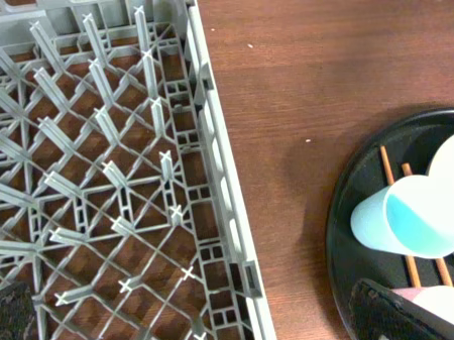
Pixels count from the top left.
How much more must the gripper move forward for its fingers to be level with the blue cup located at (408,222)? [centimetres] 21.7 centimetres
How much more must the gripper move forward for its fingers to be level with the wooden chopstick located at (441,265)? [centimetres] 22.1 centimetres
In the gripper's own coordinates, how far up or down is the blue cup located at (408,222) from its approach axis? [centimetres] down: 11.5 centimetres
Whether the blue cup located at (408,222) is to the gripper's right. yes
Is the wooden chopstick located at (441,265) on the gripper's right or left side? right
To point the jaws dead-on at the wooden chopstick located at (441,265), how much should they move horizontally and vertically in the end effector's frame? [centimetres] right: 28.3 centimetres and down: 17.6 centimetres
